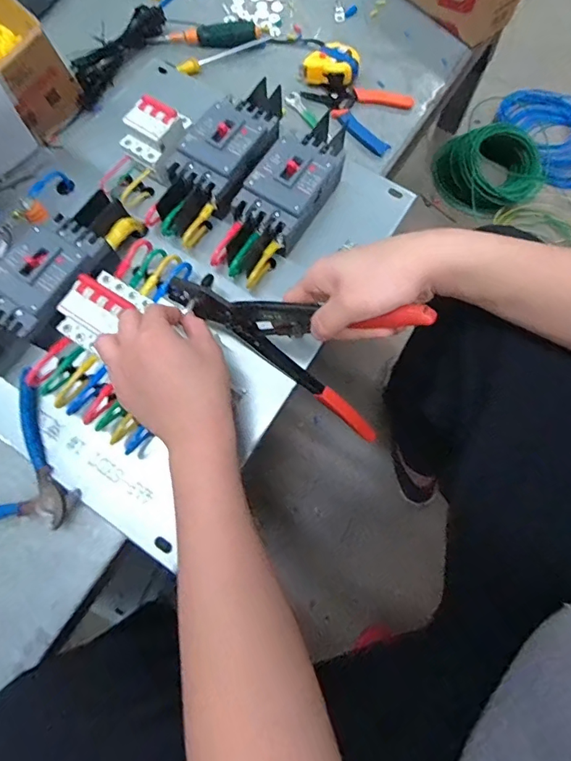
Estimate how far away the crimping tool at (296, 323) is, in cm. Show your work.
Edge pixels: (167, 286), (377, 438)
True size parallel to the image plane ≈ 25.2 cm
Size in the image = √((377 − 167)² + (438 − 286)²) = 259 px
Focal length ≈ 470 px
Distance = focal length × true size / size in the image = 470 × 25.2 / 259 = 45.7 cm
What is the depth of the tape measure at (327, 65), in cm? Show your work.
Edge pixels: (301, 64), (360, 64)
True size parallel to the image plane ≈ 8.4 cm
Size in the image = 360 − 301 = 59 px
Distance = focal length × true size / size in the image = 470 × 8.4 / 59 = 66.9 cm
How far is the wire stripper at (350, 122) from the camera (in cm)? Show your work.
Edge pixels: (301, 97), (389, 145)
True size parallel to the image plane ≈ 14.3 cm
Size in the image = √((389 − 301)² + (145 − 97)²) = 100 px
Distance = focal length × true size / size in the image = 470 × 14.3 / 100 = 67.2 cm
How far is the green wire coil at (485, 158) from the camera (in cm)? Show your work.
Edge pixels: (431, 171), (543, 171)
True size parallel to the image plane ≈ 26.1 cm
Size in the image = 543 − 431 = 112 px
Distance = focal length × true size / size in the image = 470 × 26.1 / 112 = 109.5 cm
